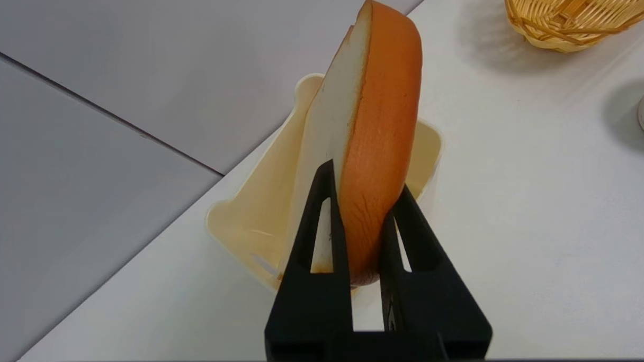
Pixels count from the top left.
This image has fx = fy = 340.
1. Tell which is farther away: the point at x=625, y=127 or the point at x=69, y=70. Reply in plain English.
The point at x=625, y=127 is further.
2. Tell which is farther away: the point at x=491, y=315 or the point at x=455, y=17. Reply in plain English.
The point at x=455, y=17 is further.
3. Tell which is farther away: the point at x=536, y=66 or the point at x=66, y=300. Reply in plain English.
The point at x=66, y=300 is further.
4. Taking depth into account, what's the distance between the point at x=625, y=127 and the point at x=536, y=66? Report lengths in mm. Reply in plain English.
About 85 mm.
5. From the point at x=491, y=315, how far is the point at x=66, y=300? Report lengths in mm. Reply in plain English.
Straight line: 403 mm.
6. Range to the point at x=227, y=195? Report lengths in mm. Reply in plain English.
The depth is 355 mm.
